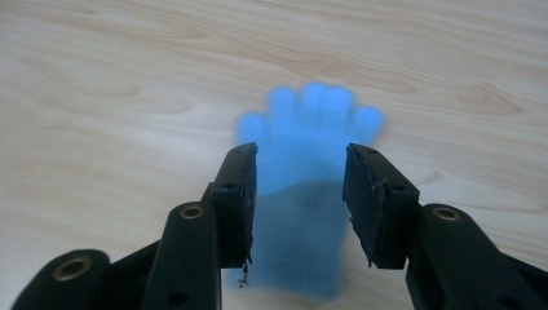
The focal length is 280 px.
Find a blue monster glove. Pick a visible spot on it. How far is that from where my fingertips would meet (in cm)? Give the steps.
Where the fingertips would meet: pixel (295, 171), depth ~ 11.2 cm
Blue monster glove: pixel (313, 122), depth ~ 17.1 cm
Forward = object depth - fingertip depth = 17.1 - 11.2 = 5.9 cm
Right of the fingertips ~ 1.5 cm
Down from the fingertips ~ -2.6 cm
Distance = sqrt(forward**2 + right**2 + down**2) = sqrt(5.9**2 + 1.5**2 + (-2.6)**2) = 6.6 cm
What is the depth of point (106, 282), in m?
0.054
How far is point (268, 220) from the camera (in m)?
0.154
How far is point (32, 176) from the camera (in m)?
0.179
